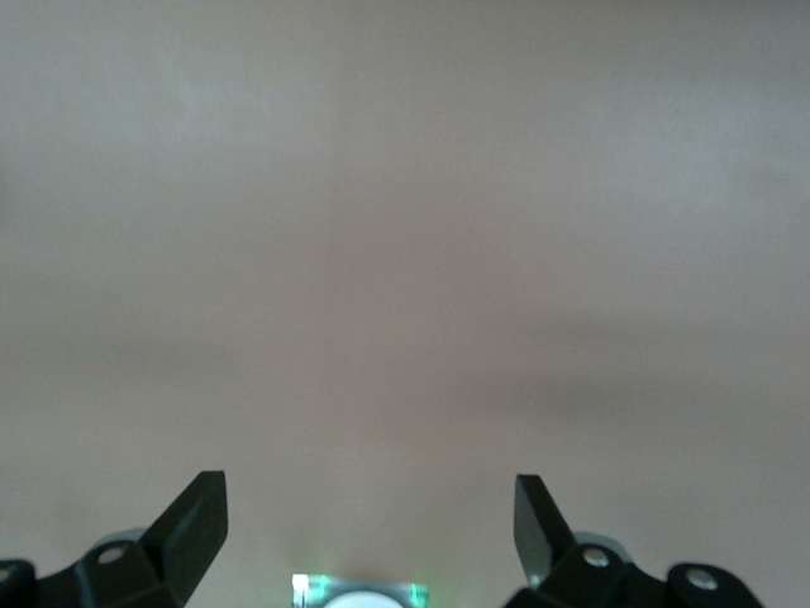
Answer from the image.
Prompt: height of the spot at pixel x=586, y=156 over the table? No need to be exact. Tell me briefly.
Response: Its height is 0 cm.

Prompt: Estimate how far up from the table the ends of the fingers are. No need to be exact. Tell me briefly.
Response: The drop is 45 cm.

